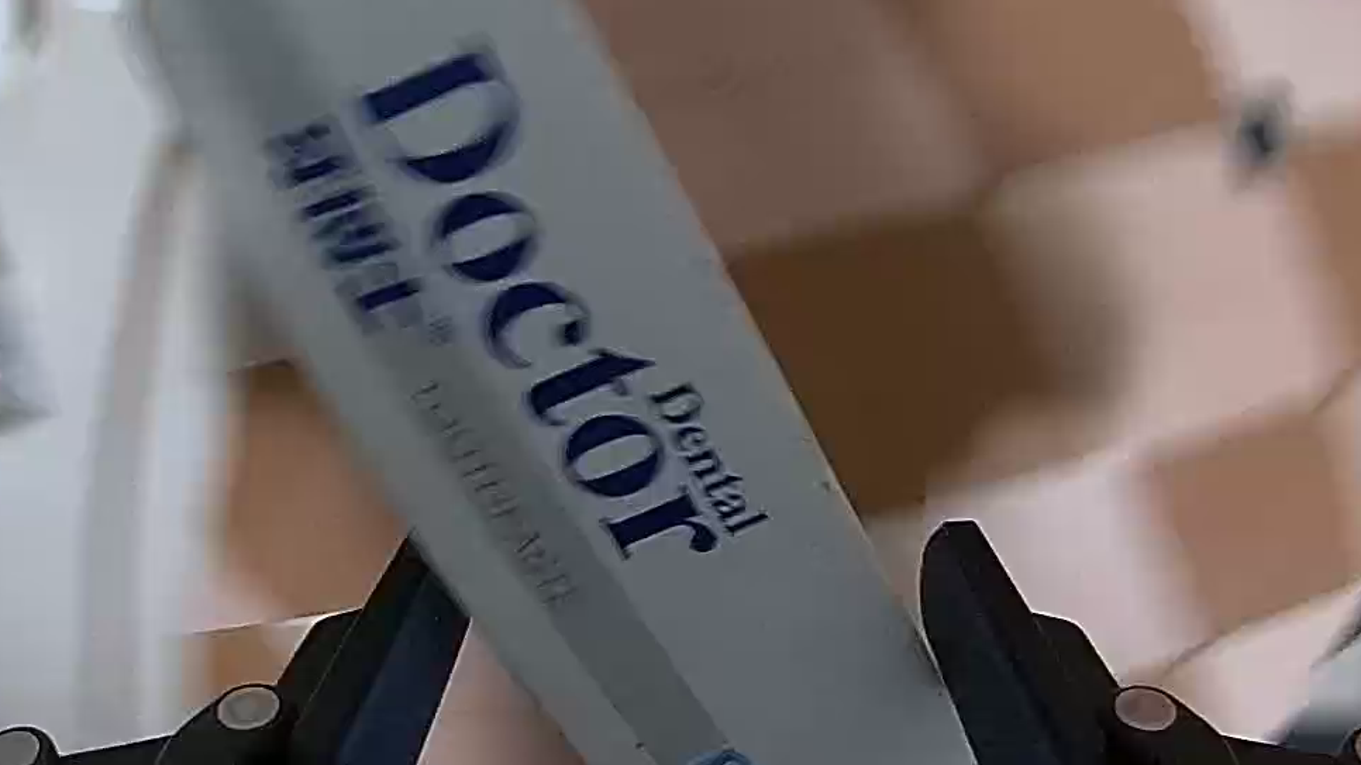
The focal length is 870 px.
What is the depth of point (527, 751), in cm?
11.4
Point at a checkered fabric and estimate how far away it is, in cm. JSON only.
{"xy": [1174, 223], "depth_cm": 9.8}
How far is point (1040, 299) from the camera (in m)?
0.100
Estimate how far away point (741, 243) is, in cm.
9.9
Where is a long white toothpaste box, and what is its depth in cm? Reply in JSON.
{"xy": [476, 248], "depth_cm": 7.8}
